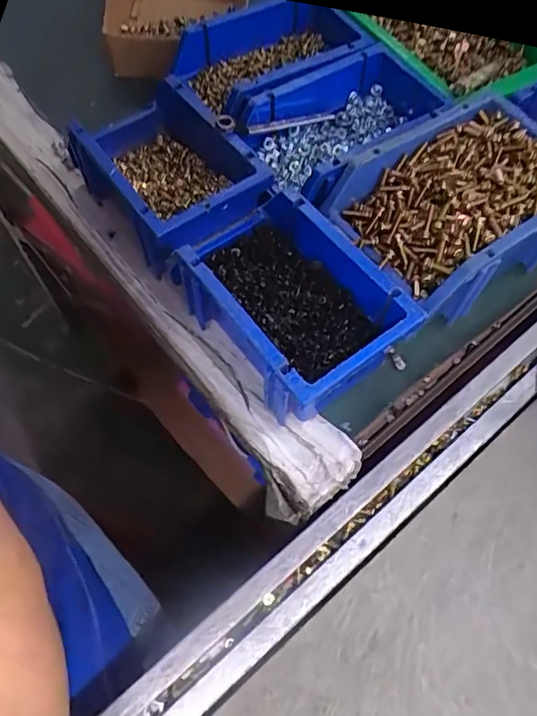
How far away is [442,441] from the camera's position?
1.268ft

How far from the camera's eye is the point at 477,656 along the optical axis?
315mm

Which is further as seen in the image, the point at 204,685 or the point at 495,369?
the point at 495,369

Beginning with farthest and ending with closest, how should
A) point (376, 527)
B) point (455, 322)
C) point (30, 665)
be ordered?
point (455, 322) > point (376, 527) > point (30, 665)

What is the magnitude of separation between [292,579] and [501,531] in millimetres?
147

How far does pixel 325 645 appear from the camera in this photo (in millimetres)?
322

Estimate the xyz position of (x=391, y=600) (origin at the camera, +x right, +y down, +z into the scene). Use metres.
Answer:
(0.080, 0.158, 0.334)

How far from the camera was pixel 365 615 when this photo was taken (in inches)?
13.00

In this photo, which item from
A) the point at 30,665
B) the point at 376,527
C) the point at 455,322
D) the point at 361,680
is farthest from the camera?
the point at 455,322

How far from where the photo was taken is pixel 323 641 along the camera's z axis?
323 millimetres

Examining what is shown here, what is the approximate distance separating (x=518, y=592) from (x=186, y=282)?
298mm

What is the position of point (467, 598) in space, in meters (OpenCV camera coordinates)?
(0.128, 0.155, 0.331)

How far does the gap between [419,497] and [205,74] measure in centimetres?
42.1

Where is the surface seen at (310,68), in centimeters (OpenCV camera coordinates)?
(4.0, -27.4, 48.5)

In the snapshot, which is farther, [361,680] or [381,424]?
[381,424]

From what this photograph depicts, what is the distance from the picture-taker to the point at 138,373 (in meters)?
0.767

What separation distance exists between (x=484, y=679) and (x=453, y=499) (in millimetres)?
108

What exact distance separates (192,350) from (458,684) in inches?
10.82

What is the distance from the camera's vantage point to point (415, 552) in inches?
13.57

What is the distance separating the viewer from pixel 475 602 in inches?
12.99

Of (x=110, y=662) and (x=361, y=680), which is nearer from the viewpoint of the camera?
(x=361, y=680)

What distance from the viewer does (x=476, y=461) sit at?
370mm

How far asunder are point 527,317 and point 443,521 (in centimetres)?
18.3
